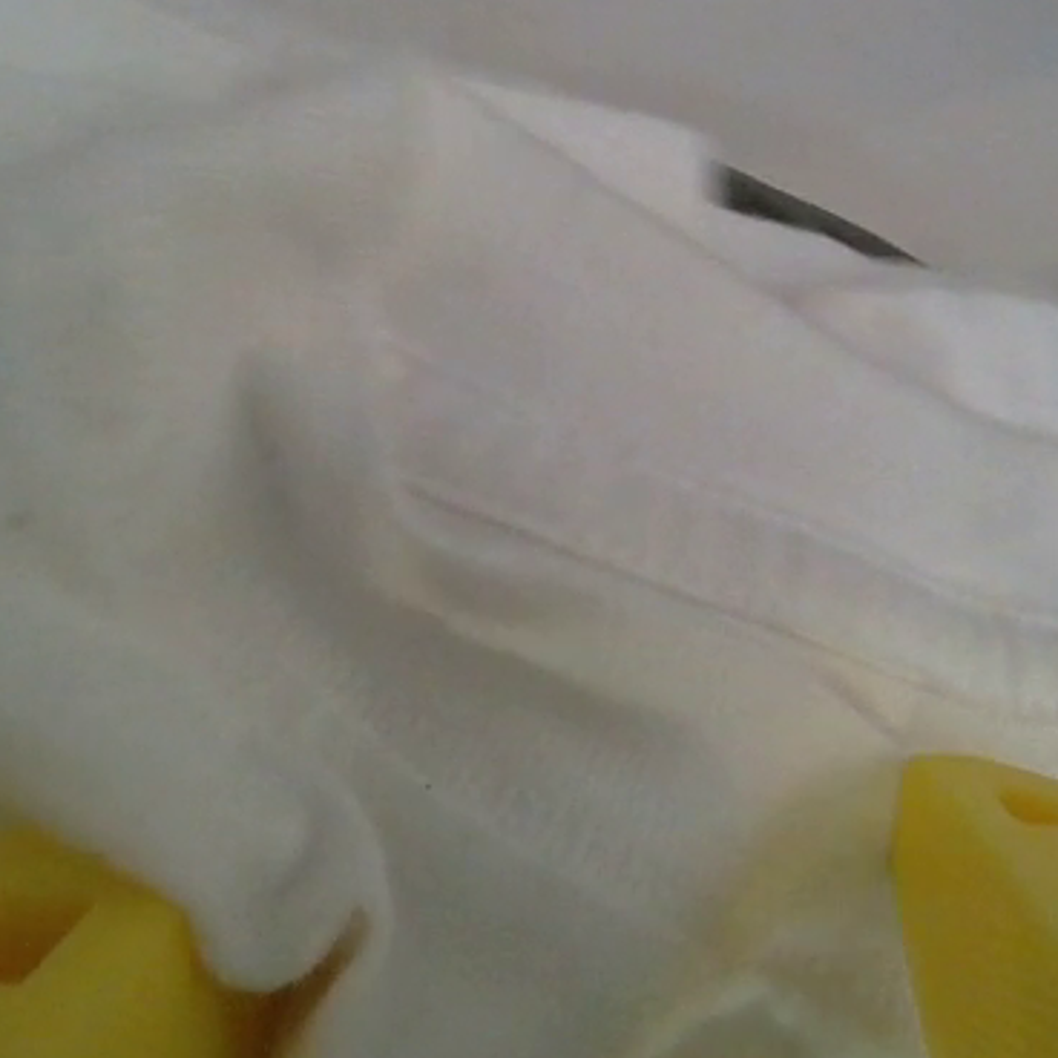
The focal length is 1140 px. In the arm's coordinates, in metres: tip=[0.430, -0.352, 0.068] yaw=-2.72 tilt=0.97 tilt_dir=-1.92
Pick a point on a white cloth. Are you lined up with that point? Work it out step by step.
White cloth: pixel (570, 725)
Going straight down, the gripper lands at: (601, 813)
Error right in the image ≈ -0.008 m
Error up in the image ≈ 0.008 m
Image right, in the arm's axes = (cos(yaw), sin(yaw)) = (cos(-2.72), sin(-2.72)) = (-0.912, -0.409)
Image up, in the arm's axes = (-sin(yaw), cos(yaw)) = (0.409, -0.912)
Move = error right · image right + error up · image up = -0.008 · (-0.912, -0.409) + 0.008 · (0.409, -0.912) = (0.011, -0.004) m
Target = tip + move = (0.430, -0.352) + (0.011, -0.004) = (0.441, -0.356) m
Distance to move = √(0.011² + (-0.004)²) = 0.012 m
Lined up (within 0.02 m)? 0.012 < 0.02, so yes
